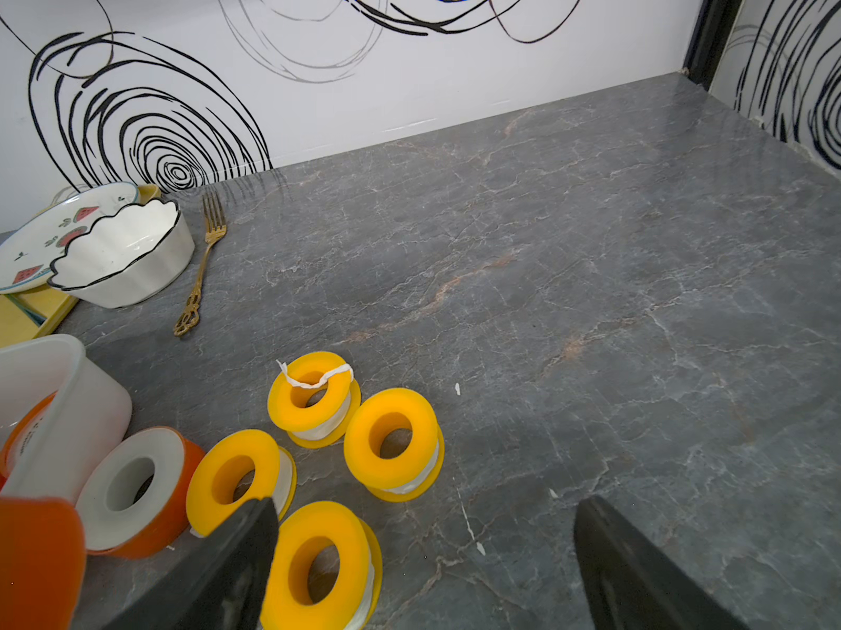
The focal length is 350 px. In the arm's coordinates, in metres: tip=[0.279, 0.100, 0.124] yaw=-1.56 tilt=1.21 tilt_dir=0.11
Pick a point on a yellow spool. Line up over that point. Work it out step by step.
Yellow spool: pixel (398, 480)
Spot straight below the gripper: (478, 580)
Gap right in the image: about -0.037 m
Gap up in the image: about 0.038 m
Image right, in the arm's axes = (cos(yaw), sin(yaw)) = (cos(-1.56), sin(-1.56)) = (0.011, -1.000)
Image up, in the arm's axes = (-sin(yaw), cos(yaw)) = (1.000, 0.011)
Move = gap right * image right + gap up * image up = -0.037 * (0.011, -1.000) + 0.038 * (1.000, 0.011) = (0.038, 0.037) m
New position = tip + move = (0.279, 0.100) + (0.038, 0.037) = (0.317, 0.137) m
Length of the move = sqrt(0.038^2 + 0.037^2) = 0.053 m
Lined up before moving (within 0.02 m)? 0.053 >= 0.02, so no
